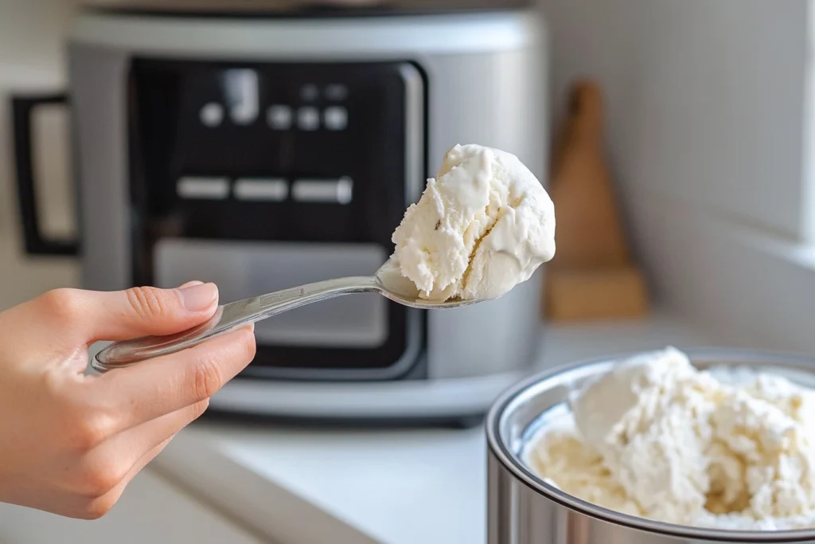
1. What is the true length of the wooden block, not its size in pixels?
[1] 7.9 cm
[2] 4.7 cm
1
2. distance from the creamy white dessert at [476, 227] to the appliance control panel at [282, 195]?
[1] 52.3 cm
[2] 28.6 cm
2
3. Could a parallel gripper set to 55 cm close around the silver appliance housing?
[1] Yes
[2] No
1
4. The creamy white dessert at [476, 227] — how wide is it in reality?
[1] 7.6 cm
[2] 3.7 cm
1
